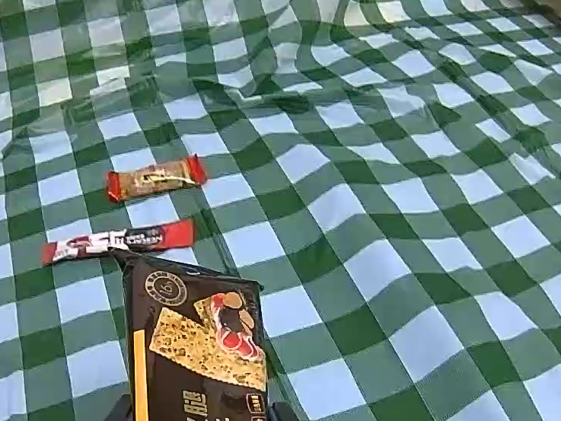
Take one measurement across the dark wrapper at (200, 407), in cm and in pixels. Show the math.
Real span ≈ 3.1 cm
Edge pixels: (134, 412), (266, 403)
Span in pixels = sqrt((266 - 134)^2 + (412 - 403)^2) = 132 px
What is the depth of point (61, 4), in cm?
52.0
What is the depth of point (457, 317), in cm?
28.7
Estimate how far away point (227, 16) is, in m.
0.549
